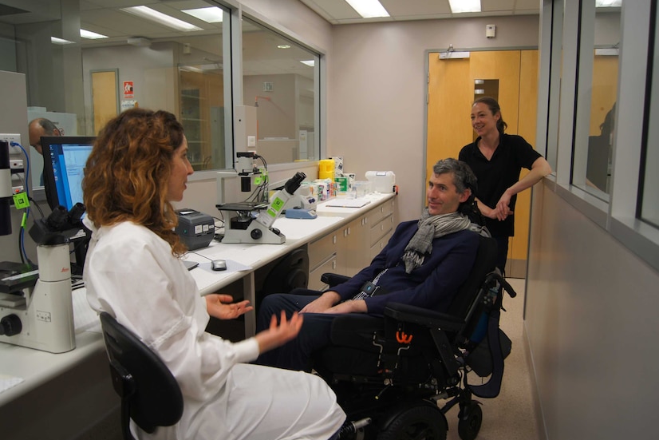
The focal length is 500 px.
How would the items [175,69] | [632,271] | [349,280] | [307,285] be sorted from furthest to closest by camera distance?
[175,69]
[307,285]
[349,280]
[632,271]

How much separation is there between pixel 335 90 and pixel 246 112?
252 centimetres

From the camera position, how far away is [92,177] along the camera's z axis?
4.01 ft

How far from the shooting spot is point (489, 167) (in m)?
3.04

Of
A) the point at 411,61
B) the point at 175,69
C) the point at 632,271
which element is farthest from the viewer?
the point at 411,61

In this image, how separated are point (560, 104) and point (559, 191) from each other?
1.71ft

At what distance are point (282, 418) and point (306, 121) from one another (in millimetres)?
4539

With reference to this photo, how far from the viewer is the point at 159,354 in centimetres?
109

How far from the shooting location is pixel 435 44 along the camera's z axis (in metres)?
5.24

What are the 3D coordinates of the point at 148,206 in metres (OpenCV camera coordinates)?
(-0.43, -0.03, 1.20)

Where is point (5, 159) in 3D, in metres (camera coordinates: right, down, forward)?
(-0.88, -0.17, 1.37)

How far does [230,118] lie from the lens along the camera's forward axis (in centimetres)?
368

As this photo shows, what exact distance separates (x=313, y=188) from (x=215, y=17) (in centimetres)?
159

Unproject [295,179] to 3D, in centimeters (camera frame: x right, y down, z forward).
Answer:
(-18, -21, 261)

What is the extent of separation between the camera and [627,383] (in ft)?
3.33

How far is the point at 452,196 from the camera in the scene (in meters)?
2.11

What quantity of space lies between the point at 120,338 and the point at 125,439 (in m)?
0.29

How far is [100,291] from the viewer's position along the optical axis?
42.8 inches

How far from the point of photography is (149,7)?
13.4ft

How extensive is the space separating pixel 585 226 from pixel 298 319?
953 millimetres

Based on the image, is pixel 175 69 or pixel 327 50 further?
pixel 327 50

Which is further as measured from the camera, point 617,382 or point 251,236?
point 251,236

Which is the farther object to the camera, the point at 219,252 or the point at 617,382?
the point at 219,252
